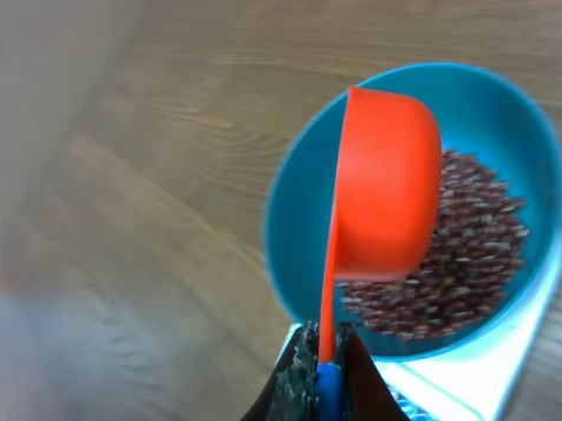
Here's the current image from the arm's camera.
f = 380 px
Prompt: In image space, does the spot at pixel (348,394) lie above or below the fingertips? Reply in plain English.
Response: The spot at pixel (348,394) appears below the fingertips in the 2D image.

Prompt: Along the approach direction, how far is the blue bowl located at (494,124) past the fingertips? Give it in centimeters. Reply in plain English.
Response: In the gripper's forward direction, the gap from the tips to the blue bowl located at (494,124) measures 15.2 cm.

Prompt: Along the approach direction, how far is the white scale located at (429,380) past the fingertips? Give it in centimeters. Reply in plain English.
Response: In the gripper's forward direction, the gap from the tips to the white scale located at (429,380) measures 9.7 cm.

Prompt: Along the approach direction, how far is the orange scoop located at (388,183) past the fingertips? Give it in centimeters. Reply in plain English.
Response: In the gripper's forward direction, the gap from the tips to the orange scoop located at (388,183) measures 1.2 cm.

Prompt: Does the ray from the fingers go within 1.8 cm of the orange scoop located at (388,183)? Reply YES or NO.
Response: NO

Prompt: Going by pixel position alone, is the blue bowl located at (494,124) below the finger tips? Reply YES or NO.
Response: NO.

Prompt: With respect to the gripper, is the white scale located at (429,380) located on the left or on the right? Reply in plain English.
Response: Relative to the gripper, the white scale located at (429,380) is on the right.

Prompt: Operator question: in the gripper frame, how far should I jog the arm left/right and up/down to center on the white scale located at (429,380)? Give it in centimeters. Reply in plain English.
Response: The sideways and vertical offset from the gripper's axis to the white scale located at (429,380) is 5.7 cm right and 12.3 cm down.

